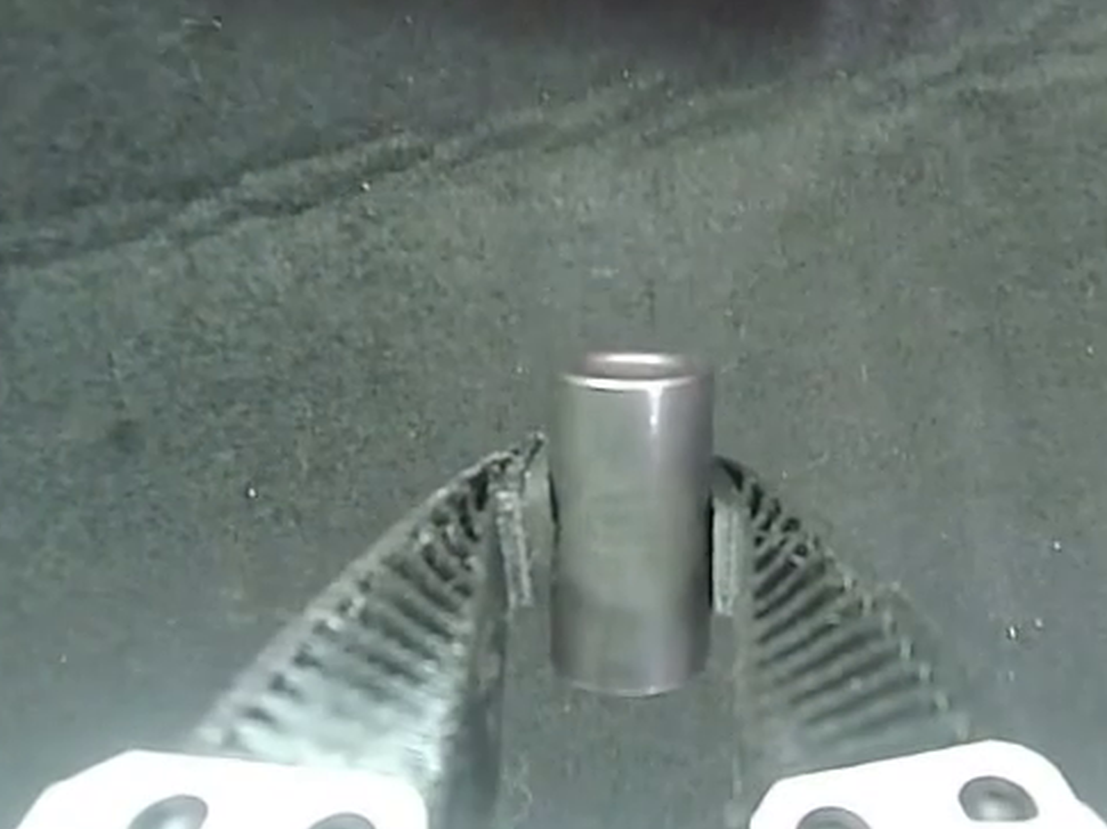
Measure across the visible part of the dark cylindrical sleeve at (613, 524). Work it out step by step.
True span ≈ 1.8 cm
Edge pixels: (558, 524), (710, 524)
Span in the image = 710 − 558 = 152 px
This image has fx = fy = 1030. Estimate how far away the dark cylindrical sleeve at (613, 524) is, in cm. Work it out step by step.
Distance from the camera = focal length × true span / span in the image = 1030 × 1.8 / 152 = 12.2 cm
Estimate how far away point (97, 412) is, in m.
0.198
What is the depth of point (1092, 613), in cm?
19.3
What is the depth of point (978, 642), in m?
0.196
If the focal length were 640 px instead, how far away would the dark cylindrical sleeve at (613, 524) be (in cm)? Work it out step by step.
Distance from the camera = focal length × true span / span in the image = 640 × 1.8 / 152 = 7.6 cm
